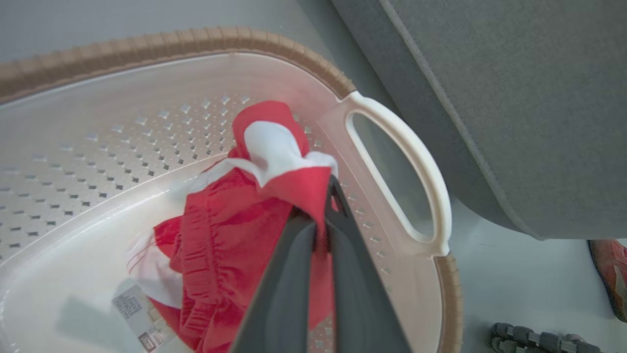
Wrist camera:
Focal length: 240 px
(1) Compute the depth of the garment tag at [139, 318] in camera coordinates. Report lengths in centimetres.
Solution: 19.4 centimetres
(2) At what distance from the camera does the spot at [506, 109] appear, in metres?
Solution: 0.204 metres
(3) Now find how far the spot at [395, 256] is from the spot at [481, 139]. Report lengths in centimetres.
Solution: 15.4 centimetres
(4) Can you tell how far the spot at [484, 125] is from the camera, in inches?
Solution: 8.9 inches
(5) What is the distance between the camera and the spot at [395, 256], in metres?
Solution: 0.172 metres
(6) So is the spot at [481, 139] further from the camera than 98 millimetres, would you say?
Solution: yes
